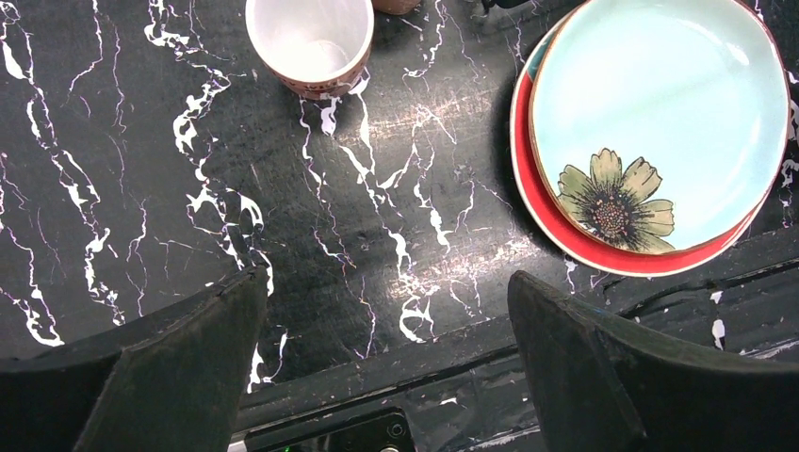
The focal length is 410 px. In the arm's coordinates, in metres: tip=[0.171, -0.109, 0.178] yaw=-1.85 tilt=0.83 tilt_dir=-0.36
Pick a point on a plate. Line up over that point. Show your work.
Plate: at (659, 103)
Where the gripper would land: (370, 242)
Offset right in the picture ~ 0.219 m
Offset up in the picture ~ 0.107 m
Picture right, in the arm's axes = (cos(yaw), sin(yaw)) = (cos(-1.85), sin(-1.85)) = (-0.276, -0.961)
Picture up, in the arm's axes = (-sin(yaw), cos(yaw)) = (0.961, -0.276)
Move = offset right * picture right + offset up * picture up = 0.219 * (-0.276, -0.961) + 0.107 * (0.961, -0.276) = (0.042, -0.240) m
Goal = tip + move = (0.171, -0.109) + (0.042, -0.240) = (0.213, -0.349) m
Distance to move = sqrt(0.042**2 + (-0.240)**2) = 0.244 m
Already lined up (within 0.02 m)? 0.244 >= 0.02, so no
